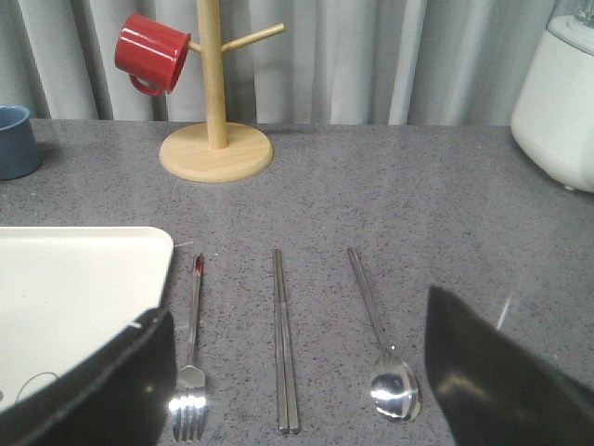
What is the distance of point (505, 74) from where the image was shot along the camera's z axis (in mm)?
687

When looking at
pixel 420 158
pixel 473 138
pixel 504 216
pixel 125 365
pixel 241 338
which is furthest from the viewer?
pixel 473 138

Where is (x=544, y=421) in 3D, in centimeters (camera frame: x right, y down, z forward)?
(3.6, 3.0, 6.6)

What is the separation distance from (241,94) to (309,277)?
37.9 centimetres

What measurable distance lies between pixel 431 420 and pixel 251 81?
537mm

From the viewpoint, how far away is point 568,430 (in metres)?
0.062

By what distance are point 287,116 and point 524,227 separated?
0.369 meters

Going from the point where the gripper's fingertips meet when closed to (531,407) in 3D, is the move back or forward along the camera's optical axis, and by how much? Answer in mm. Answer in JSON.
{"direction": "back", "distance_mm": 46}

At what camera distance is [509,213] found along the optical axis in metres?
0.529

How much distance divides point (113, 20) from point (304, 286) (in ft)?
1.452

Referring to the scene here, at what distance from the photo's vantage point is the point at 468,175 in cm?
59.4

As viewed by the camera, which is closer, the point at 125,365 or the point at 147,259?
the point at 125,365

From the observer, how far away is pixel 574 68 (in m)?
0.512

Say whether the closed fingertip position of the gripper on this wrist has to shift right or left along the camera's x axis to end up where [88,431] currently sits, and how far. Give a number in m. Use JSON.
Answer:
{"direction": "left", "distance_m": 0.035}

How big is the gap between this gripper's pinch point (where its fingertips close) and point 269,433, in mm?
230

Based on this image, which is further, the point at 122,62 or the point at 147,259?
the point at 122,62

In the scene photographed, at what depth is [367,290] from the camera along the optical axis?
421 mm

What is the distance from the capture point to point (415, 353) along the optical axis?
36.9cm

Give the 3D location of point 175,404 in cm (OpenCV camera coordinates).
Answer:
(-8.4, 13.6, 32.6)

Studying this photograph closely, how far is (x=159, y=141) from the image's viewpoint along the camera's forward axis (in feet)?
2.089

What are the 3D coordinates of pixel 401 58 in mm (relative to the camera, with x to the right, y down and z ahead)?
(153, -220, 656)

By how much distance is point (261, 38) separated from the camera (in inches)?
20.70

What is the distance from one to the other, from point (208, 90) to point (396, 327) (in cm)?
35.7

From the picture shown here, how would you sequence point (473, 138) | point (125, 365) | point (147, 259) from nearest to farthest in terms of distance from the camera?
point (125, 365) → point (147, 259) → point (473, 138)

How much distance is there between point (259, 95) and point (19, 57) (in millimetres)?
343

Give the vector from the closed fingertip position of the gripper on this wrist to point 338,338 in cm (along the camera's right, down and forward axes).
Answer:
(3.3, 7.2, 26.1)

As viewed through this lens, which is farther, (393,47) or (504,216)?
(393,47)
